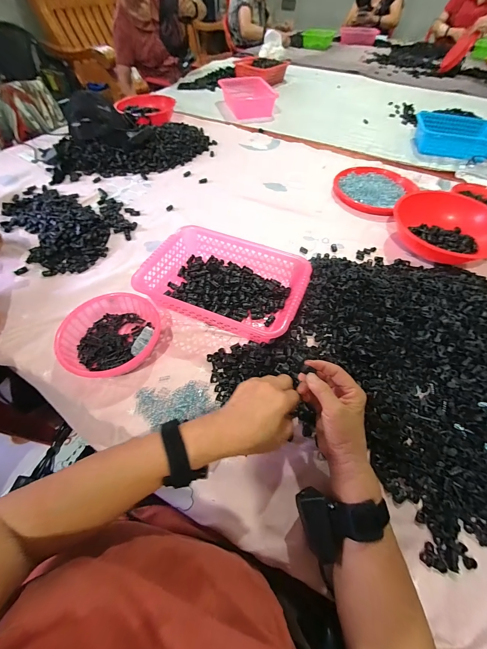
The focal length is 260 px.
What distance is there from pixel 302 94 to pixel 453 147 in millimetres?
793

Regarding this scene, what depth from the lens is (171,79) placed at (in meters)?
1.586

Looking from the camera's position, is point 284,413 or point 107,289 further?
point 107,289

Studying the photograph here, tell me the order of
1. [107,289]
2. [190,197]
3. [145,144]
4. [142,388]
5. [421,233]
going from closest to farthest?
[142,388] → [107,289] → [421,233] → [190,197] → [145,144]

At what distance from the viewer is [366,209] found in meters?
0.781

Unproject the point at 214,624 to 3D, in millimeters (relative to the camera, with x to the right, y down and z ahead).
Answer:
(-25, 261, 229)

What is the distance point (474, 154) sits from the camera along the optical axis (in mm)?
983

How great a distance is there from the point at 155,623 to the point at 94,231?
721mm

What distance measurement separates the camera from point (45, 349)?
470 mm

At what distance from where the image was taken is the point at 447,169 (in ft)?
3.146

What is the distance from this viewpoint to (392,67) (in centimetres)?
178.3

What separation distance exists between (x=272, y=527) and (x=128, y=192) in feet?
2.986

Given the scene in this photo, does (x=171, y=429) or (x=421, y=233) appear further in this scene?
(x=421, y=233)

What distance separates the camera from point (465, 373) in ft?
1.432

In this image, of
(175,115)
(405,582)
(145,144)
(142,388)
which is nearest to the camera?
(405,582)

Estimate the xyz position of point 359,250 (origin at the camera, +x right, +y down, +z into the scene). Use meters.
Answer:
(0.293, -0.186, 0.666)

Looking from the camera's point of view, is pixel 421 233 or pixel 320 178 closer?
pixel 421 233

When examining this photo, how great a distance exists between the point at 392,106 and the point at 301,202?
107.0 centimetres

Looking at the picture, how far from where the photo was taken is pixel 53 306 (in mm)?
531

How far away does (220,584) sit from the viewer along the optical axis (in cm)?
26.9

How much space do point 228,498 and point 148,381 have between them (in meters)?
0.223

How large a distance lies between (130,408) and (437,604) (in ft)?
1.531

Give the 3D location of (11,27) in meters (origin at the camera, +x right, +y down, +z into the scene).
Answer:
(-1.454, -1.863, 1.652)
